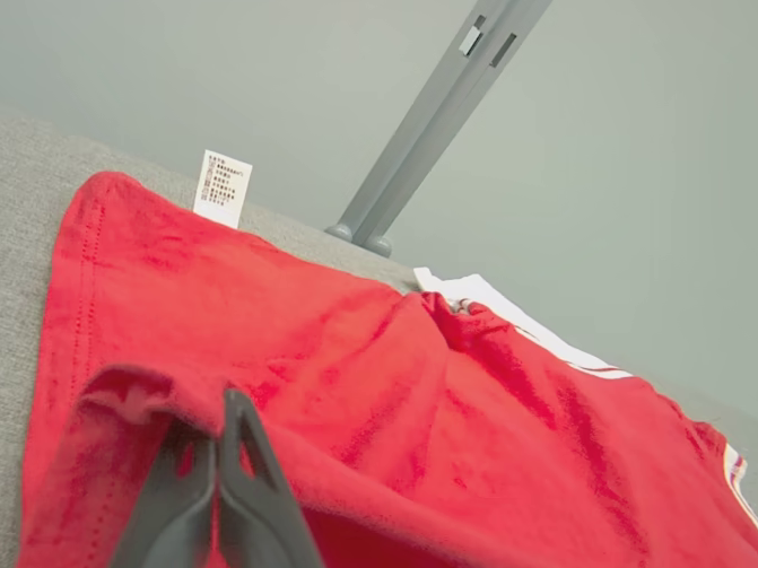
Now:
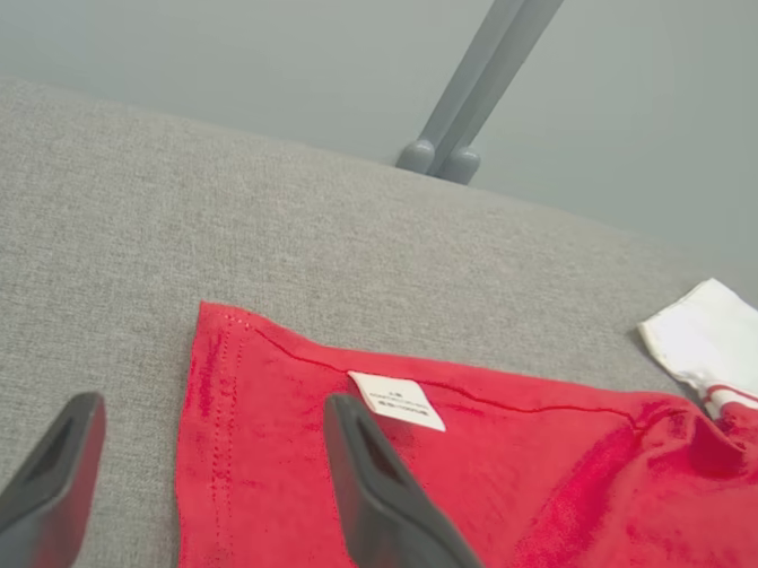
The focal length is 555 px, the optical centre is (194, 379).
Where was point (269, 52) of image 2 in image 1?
[209, 125]
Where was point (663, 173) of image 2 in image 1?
[548, 282]
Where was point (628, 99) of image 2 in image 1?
[518, 213]
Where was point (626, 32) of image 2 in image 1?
[517, 153]
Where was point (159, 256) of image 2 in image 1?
hidden
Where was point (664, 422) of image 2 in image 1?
moved
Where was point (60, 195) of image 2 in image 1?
out of view
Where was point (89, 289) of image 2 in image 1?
out of view
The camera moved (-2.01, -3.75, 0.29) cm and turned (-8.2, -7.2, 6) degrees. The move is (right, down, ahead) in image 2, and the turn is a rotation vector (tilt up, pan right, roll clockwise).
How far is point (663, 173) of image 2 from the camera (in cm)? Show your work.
Match in image 1: (548, 282)
Lens distortion: too large to triangulate
Depth ≈ 64.7 cm
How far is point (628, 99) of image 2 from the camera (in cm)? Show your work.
Match in image 1: (518, 213)
Lens distortion: too large to triangulate
Depth ≈ 58.2 cm
